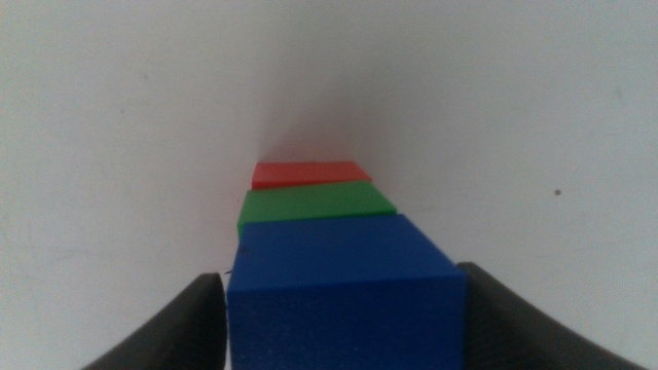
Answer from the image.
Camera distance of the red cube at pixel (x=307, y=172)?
8.7 in.
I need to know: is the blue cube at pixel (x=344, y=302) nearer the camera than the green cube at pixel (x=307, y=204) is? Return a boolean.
True
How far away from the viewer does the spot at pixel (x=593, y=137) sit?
9.7 in.
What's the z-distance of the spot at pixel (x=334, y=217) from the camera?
6.7 in.
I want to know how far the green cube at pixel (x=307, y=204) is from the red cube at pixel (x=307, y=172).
1.7 in.
